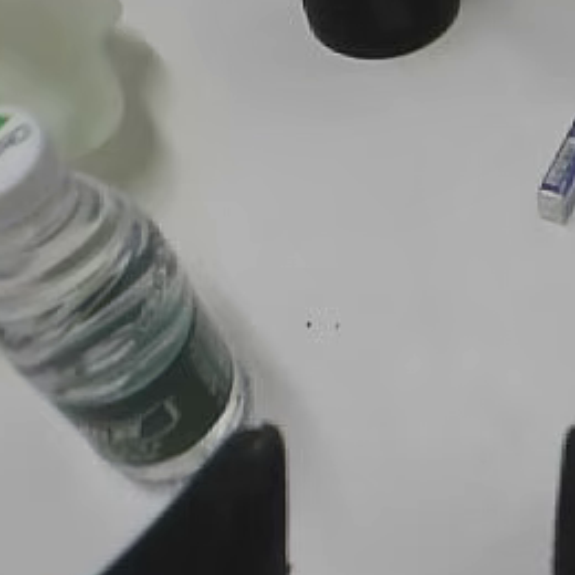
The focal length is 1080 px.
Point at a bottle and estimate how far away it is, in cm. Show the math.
Pixel: (80, 293)
Endpoints: (0, 346), (162, 238)
Apparent size = sqrt((162 - 0)**2 + (346 - 238)**2) = 195 px
Physical size ~ 5.5 cm
Distance = focal length * physical size / apparent size = 1080 * 5.5 / 195 = 30.5 cm
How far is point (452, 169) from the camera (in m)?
0.469
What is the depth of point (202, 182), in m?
0.481
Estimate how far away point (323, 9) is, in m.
0.502
